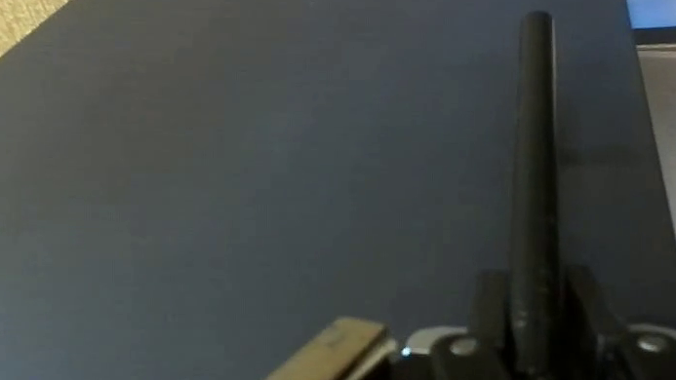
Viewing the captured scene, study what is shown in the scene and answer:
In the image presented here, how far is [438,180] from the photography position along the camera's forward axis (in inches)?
9.29

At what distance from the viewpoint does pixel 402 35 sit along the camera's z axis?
1.096ft

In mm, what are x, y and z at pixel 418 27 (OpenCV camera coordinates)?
(38, -76, 339)

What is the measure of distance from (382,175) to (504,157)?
0.042m

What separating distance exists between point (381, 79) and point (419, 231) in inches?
4.12

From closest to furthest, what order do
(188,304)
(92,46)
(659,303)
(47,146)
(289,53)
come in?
1. (659,303)
2. (188,304)
3. (47,146)
4. (289,53)
5. (92,46)

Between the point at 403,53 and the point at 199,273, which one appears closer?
the point at 199,273

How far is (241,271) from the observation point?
0.219 meters

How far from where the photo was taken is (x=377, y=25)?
35.0 centimetres

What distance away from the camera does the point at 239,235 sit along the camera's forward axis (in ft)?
0.766

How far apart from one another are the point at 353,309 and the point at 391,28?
184 mm

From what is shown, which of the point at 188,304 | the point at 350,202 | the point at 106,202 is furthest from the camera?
the point at 106,202

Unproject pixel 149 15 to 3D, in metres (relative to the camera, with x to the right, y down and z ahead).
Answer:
(-0.101, -0.095, 0.411)

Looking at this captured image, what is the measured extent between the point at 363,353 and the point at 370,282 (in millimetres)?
85

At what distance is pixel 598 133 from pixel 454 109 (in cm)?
5.7

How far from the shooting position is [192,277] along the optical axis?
0.221 meters

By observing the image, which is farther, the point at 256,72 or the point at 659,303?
the point at 256,72

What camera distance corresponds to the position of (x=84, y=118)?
322 millimetres

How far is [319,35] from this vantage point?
35.1 centimetres

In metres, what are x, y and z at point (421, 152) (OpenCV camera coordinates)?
(0.030, -0.013, 0.252)

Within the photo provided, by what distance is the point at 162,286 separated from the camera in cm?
22.0

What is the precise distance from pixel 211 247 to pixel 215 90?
11.2 cm

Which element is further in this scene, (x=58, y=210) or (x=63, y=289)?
(x=58, y=210)
